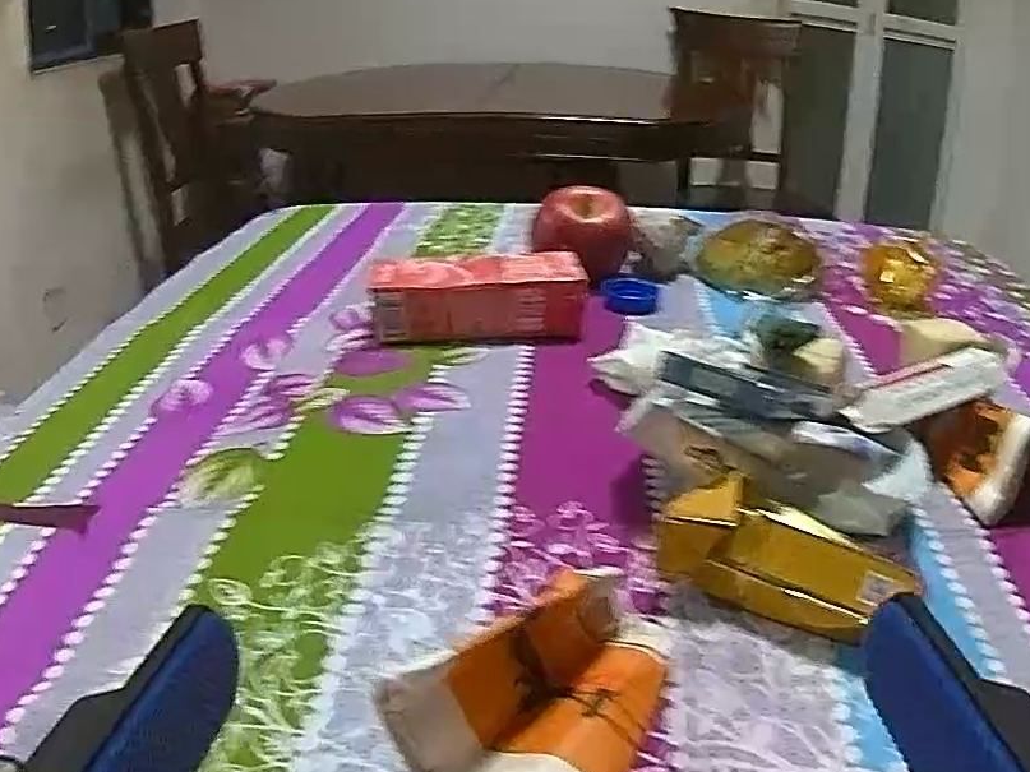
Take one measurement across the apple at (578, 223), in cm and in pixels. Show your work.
Actual span ≈ 7.4 cm
Endpoints: (541, 203), (630, 253)
Span in pixels = √((630 - 541)² + (253 - 203)²) = 102 px
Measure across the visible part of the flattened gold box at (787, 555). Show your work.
Actual span ≈ 4.0 cm
Endpoints: (755, 613), (809, 516)
Span in pixels = √((809 - 755)² + (613 - 516)²) = 111 px
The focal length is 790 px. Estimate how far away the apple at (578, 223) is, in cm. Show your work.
Depth = focal length × actual span / span in pixels = 790 × 7.4 / 102 = 57.3 cm
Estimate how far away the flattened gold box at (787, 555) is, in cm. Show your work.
Depth = focal length × actual span / span in pixels = 790 × 4.0 / 111 = 28.5 cm
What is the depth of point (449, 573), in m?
0.29
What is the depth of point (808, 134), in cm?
249.2
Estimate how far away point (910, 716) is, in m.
0.09
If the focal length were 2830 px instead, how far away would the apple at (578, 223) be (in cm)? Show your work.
Depth = focal length × actual span / span in pixels = 2830 × 7.4 / 102 = 205.3 cm
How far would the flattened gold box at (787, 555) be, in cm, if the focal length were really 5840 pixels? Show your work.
Depth = focal length × actual span / span in pixels = 5840 × 4.0 / 111 = 210.5 cm
